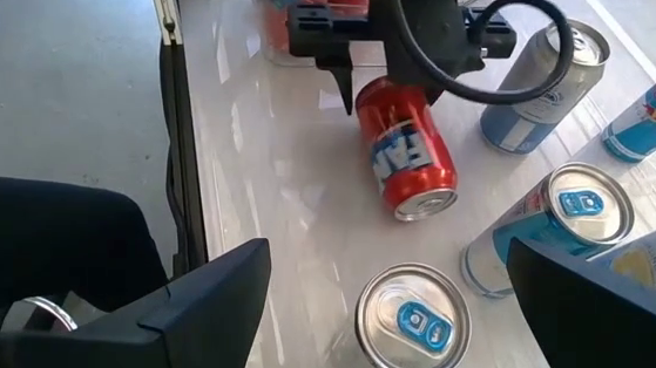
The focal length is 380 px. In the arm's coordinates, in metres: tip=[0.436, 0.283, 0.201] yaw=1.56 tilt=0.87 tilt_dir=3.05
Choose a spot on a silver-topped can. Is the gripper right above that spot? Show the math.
Silver-topped can: at (413, 320)
Going straight down, the gripper lands at: (366, 304)
Gap right in the image ~ 0.021 m
Gap up in the image ~ -0.006 m
Image right, in the arm's axes = (cos(yaw), sin(yaw)) = (cos(1.56), sin(1.56)) = (0.011, 1.000)
Image up, in the arm's axes = (-sin(yaw), cos(yaw)) = (-1.000, 0.011)
Move = gap right * image right + gap up * image up = 0.021 * (0.011, 1.000) + (-0.006) * (-1.000, 0.011) = (0.006, 0.021) m
New position = tip + move = (0.436, 0.283) + (0.006, 0.021) = (0.442, 0.304) m
Length of the move = sqrt(0.006**2 + 0.021**2) = 0.022 m
Lined up (within 0.02 m)? 0.022 >= 0.02, so no
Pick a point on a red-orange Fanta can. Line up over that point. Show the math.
Red-orange Fanta can: at (406, 162)
Going straight down, the gripper lands at: (366, 304)
Gap right in the image ~ 0.038 m
Gap up in the image ~ 0.118 m
Image right, in the arm's axes = (cos(yaw), sin(yaw)) = (cos(1.56), sin(1.56)) = (0.011, 1.000)
Image up, in the arm's axes = (-sin(yaw), cos(yaw)) = (-1.000, 0.011)
Move = gap right * image right + gap up * image up = 0.038 * (0.011, 1.000) + 0.118 * (-1.000, 0.011) = (-0.118, 0.039) m
New position = tip + move = (0.436, 0.283) + (-0.118, 0.039) = (0.318, 0.322) m
Length of the move = sqrt((-0.118)**2 + 0.039**2) = 0.124 m
Lined up already (within 0.02 m)? 0.124 >= 0.02, so no
